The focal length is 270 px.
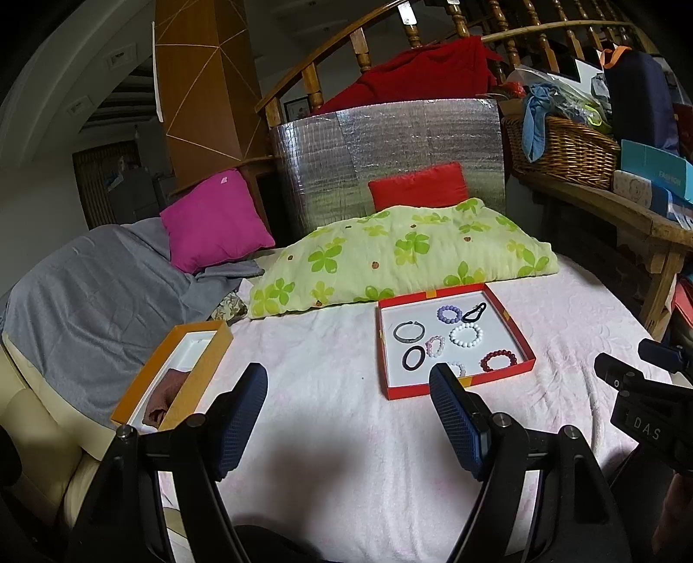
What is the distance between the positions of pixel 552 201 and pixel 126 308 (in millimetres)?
1716

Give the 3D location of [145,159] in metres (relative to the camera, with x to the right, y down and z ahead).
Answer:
(-3.571, -2.458, 3.235)

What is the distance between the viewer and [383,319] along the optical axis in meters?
0.591

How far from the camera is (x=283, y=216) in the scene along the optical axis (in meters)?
1.226

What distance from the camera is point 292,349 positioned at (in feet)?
1.890

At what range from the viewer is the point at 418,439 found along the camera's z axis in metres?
0.337

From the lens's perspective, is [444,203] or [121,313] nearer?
[121,313]

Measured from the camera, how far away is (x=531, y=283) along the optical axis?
58.1 centimetres

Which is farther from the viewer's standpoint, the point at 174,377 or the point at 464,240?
the point at 464,240

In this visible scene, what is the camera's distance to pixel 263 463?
34.5 centimetres

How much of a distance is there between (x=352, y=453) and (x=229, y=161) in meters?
1.076

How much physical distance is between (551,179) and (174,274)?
130.7 centimetres

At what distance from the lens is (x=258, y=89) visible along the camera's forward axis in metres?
0.999

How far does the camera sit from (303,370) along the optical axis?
51.0cm

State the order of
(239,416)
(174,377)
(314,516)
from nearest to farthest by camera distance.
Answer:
(239,416) < (314,516) < (174,377)

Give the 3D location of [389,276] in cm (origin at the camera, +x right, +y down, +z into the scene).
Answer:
(10.6, -5.3, 64.8)

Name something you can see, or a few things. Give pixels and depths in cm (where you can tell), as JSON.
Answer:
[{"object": "orange box", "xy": [204, 368], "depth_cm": 52.4}, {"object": "grey blanket", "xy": [95, 277]}]

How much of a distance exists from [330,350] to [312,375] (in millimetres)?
76
